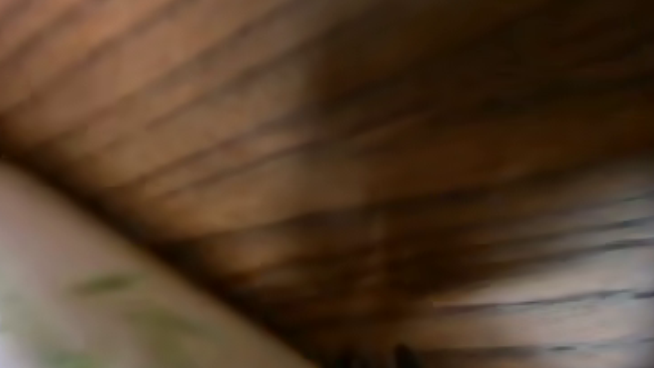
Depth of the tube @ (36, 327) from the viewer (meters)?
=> Depth: 0.10 m.
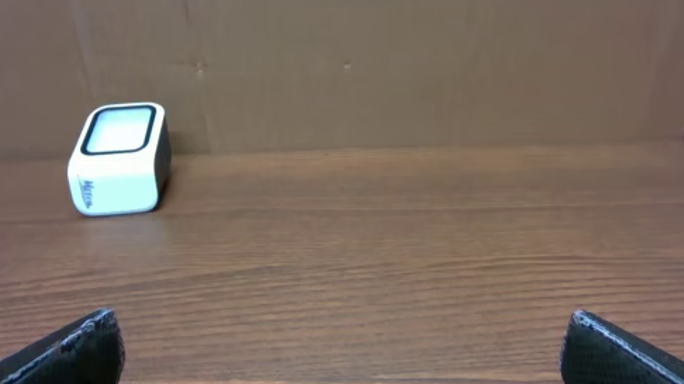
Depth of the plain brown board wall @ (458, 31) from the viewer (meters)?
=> Depth: 0.57 m.
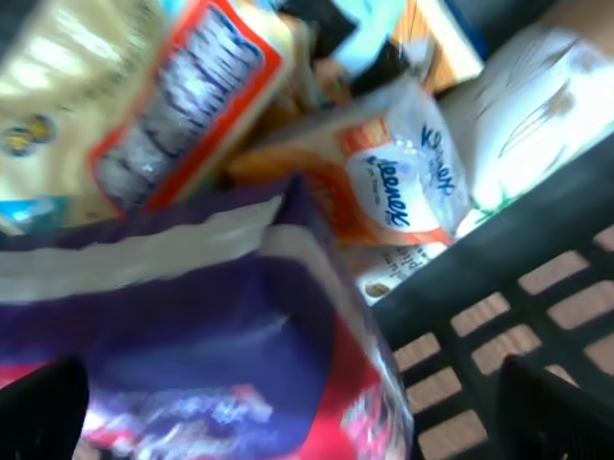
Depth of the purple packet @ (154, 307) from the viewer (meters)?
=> Depth: 0.10 m.
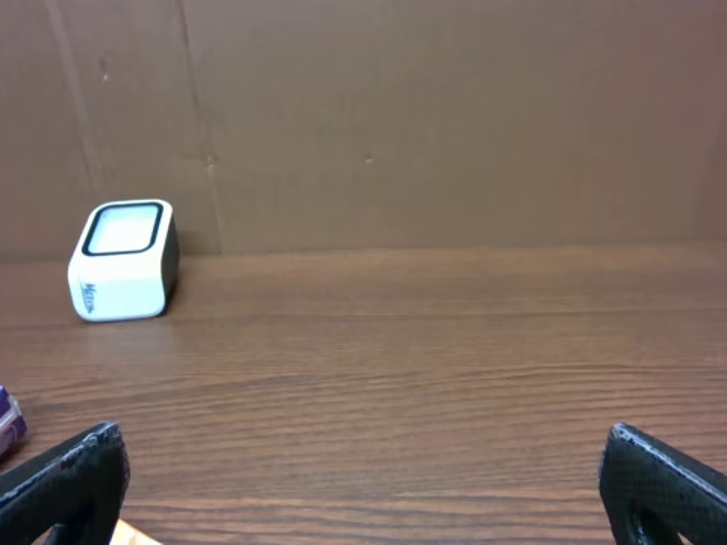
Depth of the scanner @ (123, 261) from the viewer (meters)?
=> Depth: 0.48 m.
